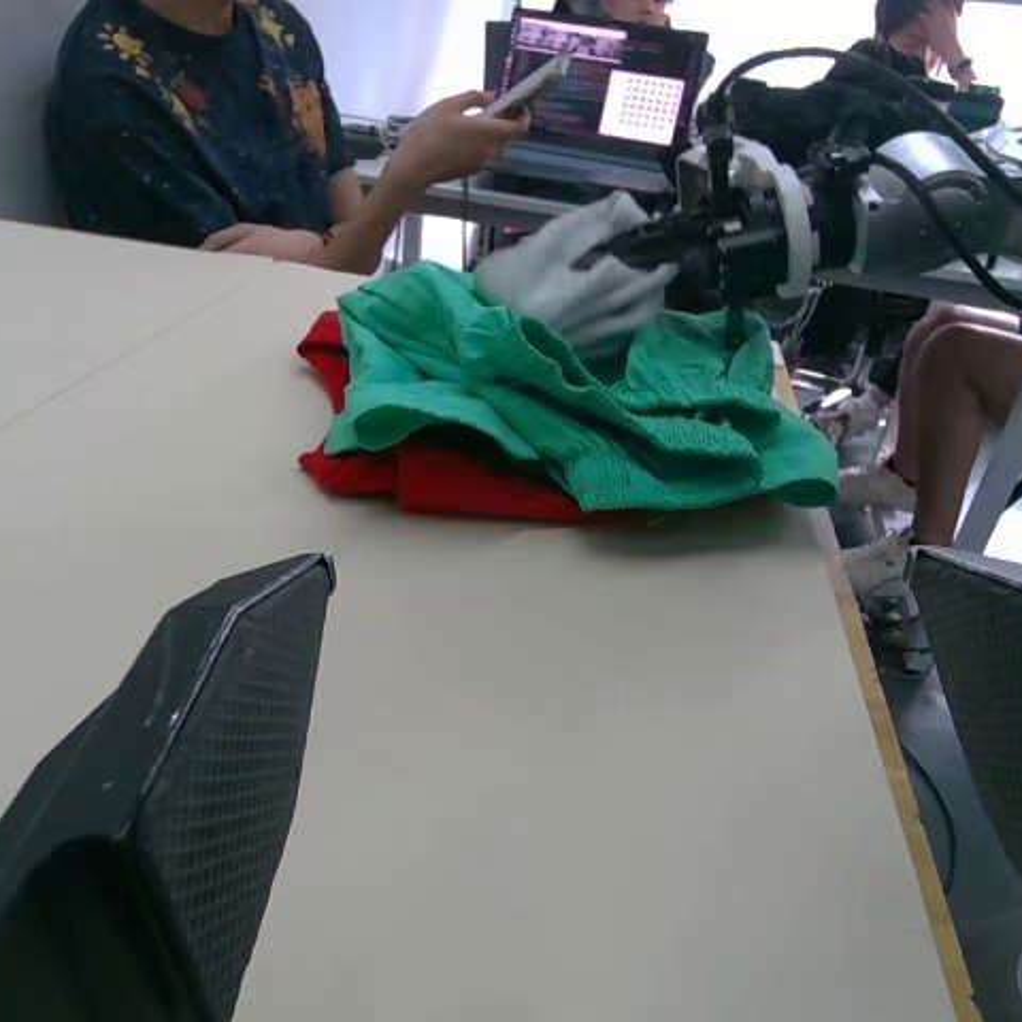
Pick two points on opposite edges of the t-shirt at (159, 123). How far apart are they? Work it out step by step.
Real span ≈ 35.2 cm
Endpoints: (47, 123), (339, 123)
Apparent span = 339 - 47 = 292 px
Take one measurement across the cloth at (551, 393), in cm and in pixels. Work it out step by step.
Real span ≈ 25.1 cm
Endpoints: (349, 360), (826, 439)
Apparent span = √((826 - 349)² + (439 - 360)²) = 483 px
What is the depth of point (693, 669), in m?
0.299
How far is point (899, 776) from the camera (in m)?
0.264
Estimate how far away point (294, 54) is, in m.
1.024
